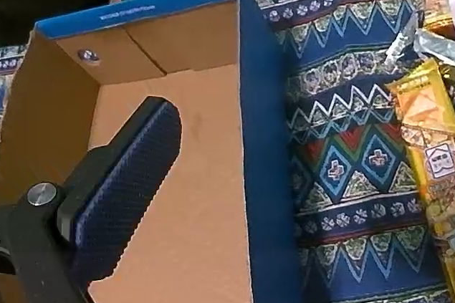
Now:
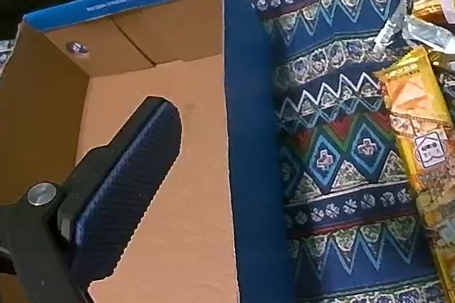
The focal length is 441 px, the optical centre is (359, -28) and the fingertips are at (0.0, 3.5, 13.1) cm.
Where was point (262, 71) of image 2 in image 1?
[274, 81]
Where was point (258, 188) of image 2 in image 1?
[269, 197]
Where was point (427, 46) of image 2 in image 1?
[438, 59]
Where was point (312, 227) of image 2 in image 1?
[322, 236]
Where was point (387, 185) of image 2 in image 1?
[398, 196]
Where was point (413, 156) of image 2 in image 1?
[424, 167]
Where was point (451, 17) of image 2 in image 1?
out of view
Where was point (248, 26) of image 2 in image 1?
[261, 38]
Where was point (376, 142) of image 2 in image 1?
[387, 153]
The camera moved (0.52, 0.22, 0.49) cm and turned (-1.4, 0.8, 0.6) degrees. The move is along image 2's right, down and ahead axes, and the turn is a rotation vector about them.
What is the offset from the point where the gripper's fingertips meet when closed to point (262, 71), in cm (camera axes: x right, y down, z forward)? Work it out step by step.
Same point in image 1: (274, 81)
Lens distortion: small
Corrected for the turn = (274, 81) rotated by (1.4, -0.8, -0.6) degrees = (269, 71)
Disparity in x = 269 - 262 = 7 px, too small to triangulate
Depth ≈ 34.6 cm
Right of the camera ≈ -7.8 cm
Down from the camera ≈ 8.0 cm
Offset = (right, down, depth) - fingertips = (-7.8, 8.0, 34.6) - (0.0, 3.5, 13.1) = (-7.8, 4.5, 21.5) cm
Between the fingers? no
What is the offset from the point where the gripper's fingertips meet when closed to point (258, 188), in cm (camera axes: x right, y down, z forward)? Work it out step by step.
Same point in image 1: (269, 197)
Lens distortion: too large to triangulate
Depth ≈ 25.4 cm
Right of the camera ≈ -6.5 cm
Down from the camera ≈ 13.8 cm
Offset = (right, down, depth) - fingertips = (-6.5, 13.8, 25.4) - (0.0, 3.5, 13.1) = (-6.5, 10.3, 12.3) cm
Between the fingers? no
